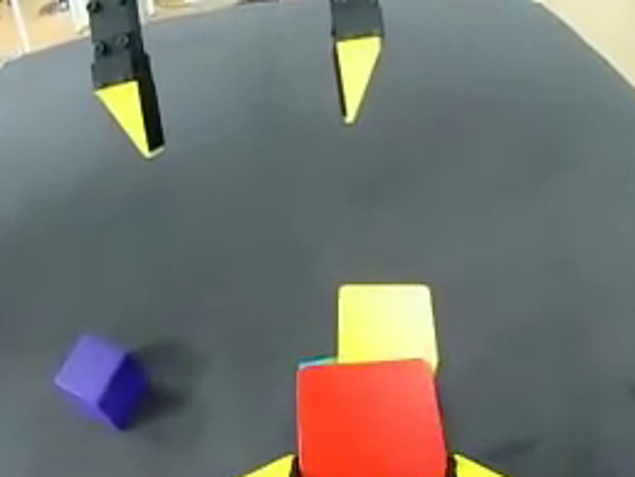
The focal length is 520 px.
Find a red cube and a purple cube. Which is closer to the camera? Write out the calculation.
Red cube: at (366, 413), depth ≈ 10.2 cm
Purple cube: at (105, 379), depth ≈ 20.5 cm
Compare the depths: 10.2 < 20.5
Answer: red cube
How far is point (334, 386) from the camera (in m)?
0.106
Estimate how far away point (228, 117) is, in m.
0.381
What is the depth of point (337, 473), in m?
0.094
